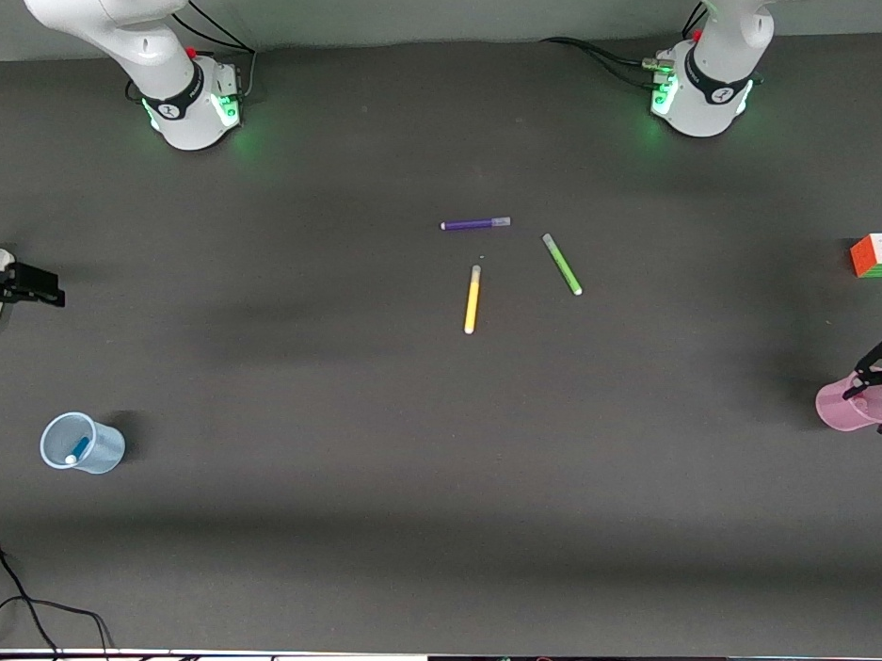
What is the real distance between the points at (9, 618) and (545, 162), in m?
1.21
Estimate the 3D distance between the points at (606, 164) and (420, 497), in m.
0.73
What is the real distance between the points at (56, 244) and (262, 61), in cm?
56.9
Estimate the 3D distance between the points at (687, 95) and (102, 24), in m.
1.03
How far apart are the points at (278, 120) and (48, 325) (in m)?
0.60
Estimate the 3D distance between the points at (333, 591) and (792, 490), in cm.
74.8
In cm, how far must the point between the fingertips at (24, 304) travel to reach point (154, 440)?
37.7
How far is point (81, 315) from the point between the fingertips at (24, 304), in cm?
43.0
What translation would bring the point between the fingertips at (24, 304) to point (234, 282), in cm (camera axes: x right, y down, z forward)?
12.5, -5.4, 41.0
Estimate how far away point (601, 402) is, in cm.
104.9
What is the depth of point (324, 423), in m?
1.06
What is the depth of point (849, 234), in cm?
113.7
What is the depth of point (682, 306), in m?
1.10
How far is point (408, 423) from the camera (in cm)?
105.3
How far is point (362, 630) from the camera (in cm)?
94.3
